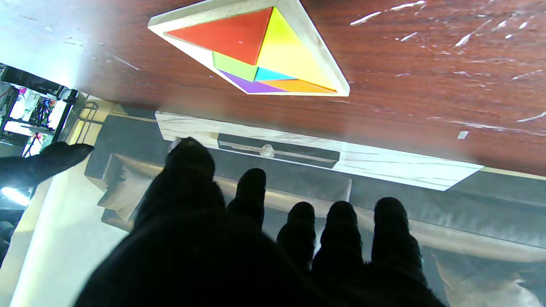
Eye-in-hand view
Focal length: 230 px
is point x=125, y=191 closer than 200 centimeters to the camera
yep
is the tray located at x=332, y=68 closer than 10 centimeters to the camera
nope
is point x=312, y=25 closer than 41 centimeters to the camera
yep
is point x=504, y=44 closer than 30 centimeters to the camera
yep
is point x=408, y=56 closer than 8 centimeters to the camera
nope
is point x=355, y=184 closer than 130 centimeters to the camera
yep
